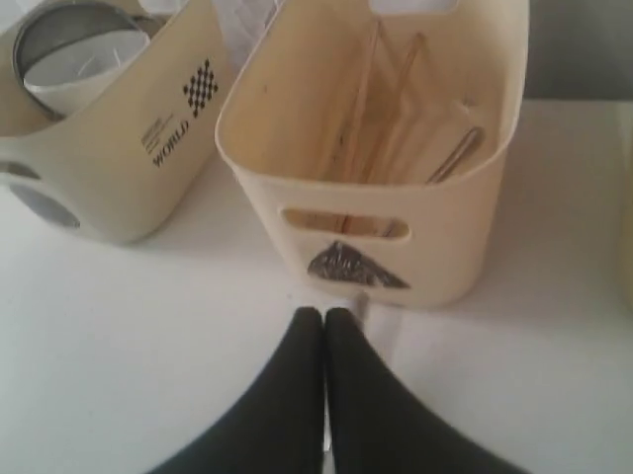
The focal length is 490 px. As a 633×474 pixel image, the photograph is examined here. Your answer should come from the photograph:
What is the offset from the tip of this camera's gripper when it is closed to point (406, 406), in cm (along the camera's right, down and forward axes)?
(1.5, -0.1, -4.2)

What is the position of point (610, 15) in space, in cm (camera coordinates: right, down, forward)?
(26.9, -18.1, 44.8)

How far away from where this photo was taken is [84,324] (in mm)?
401

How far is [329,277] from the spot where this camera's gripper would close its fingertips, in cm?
21.9

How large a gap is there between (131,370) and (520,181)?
34.5 centimetres

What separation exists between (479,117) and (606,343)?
231mm

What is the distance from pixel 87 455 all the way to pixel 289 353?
12.15 inches

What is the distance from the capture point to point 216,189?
0.47 meters

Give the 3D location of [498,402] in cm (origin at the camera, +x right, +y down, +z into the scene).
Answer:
(11.4, 11.8, 30.6)

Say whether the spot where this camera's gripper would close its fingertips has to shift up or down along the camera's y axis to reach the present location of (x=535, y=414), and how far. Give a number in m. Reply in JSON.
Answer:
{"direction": "down", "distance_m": 0.090}

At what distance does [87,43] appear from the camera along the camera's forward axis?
1.535ft

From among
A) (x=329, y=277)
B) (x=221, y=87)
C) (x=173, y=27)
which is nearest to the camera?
(x=329, y=277)

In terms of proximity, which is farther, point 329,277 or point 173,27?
point 173,27

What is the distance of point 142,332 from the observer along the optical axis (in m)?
0.39

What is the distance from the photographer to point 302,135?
1.383ft

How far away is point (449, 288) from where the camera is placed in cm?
33.8

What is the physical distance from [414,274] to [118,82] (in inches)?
10.39

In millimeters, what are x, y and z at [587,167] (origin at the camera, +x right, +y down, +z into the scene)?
(226, -38, 408)

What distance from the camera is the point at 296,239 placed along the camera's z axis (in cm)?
30.8

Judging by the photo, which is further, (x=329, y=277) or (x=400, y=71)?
(x=400, y=71)

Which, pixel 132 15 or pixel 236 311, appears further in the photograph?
pixel 132 15

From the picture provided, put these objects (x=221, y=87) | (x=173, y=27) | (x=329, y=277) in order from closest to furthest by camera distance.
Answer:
(x=329, y=277) → (x=173, y=27) → (x=221, y=87)

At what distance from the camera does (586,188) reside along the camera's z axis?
1.297 ft

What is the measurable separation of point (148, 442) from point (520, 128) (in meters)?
0.40

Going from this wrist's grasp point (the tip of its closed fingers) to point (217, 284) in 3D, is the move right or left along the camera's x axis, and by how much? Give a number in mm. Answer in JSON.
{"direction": "left", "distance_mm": 80}

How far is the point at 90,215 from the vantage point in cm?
41.2

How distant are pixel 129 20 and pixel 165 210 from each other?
0.19m
